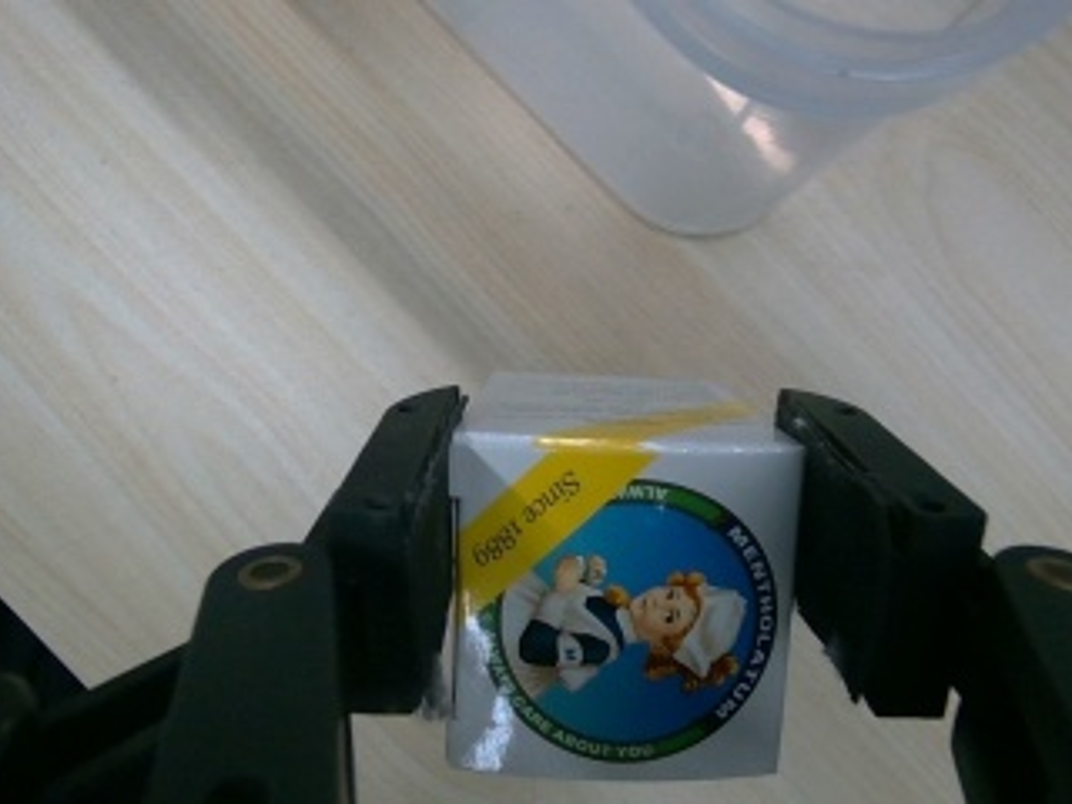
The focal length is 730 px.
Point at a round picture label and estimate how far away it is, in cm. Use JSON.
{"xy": [631, 628], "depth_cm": 8.3}
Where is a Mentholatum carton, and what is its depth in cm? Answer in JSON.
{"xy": [628, 477], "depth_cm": 8.1}
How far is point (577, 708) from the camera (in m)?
0.084
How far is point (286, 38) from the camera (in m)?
0.192
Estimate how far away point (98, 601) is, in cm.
18.7
